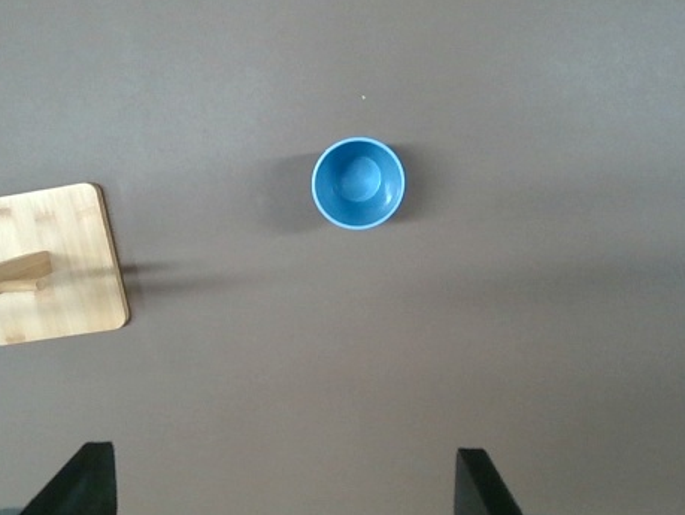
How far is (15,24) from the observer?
1.889 feet

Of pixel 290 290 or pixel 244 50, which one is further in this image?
pixel 290 290

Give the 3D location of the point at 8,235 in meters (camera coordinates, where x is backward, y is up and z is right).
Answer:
(-0.606, 0.024, -0.360)

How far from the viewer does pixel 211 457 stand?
0.661m

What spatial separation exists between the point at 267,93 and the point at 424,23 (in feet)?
0.555

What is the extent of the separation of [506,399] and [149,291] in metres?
0.409

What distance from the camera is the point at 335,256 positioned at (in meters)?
0.615

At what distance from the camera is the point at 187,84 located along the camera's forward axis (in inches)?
23.01

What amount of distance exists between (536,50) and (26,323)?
1.997 feet

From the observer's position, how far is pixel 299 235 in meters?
0.612

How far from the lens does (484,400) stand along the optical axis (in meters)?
0.642

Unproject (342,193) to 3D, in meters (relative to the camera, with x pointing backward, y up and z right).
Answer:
(-0.596, 0.066, -0.001)

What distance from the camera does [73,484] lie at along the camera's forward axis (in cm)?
12.7

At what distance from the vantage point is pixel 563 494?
661 millimetres

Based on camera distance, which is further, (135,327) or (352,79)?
(135,327)

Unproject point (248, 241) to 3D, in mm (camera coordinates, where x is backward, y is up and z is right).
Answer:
(-614, 17, -101)

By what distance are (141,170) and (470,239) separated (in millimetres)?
353

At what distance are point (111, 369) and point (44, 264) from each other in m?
0.139

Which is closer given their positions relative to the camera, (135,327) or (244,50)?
(244,50)

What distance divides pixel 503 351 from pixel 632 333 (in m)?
0.137

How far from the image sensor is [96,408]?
2.140ft
